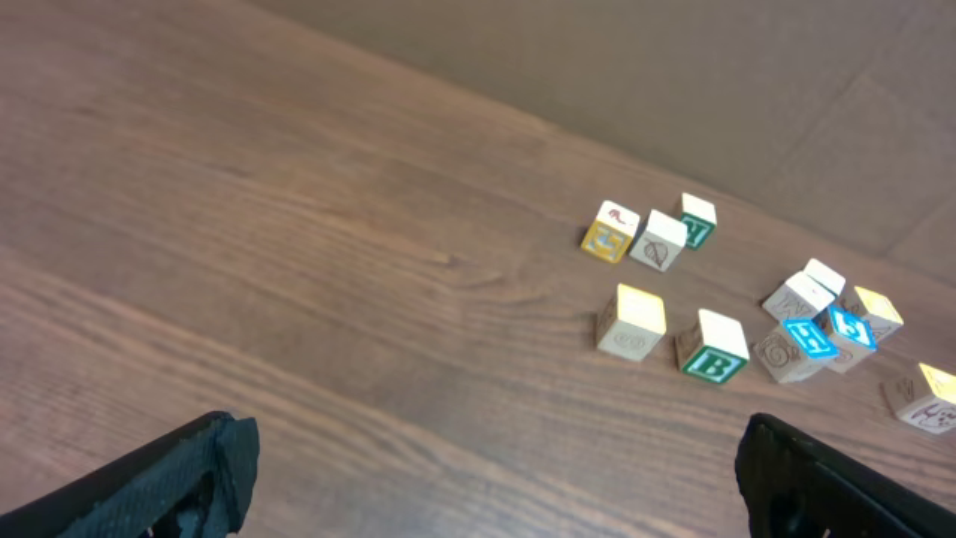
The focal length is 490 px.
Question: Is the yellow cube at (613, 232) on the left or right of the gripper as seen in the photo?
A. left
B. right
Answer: B

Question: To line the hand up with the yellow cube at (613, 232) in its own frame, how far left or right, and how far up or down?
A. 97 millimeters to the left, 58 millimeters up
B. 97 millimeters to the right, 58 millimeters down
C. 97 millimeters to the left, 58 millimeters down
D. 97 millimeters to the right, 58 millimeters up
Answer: B

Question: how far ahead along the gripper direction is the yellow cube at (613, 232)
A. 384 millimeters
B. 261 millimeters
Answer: B

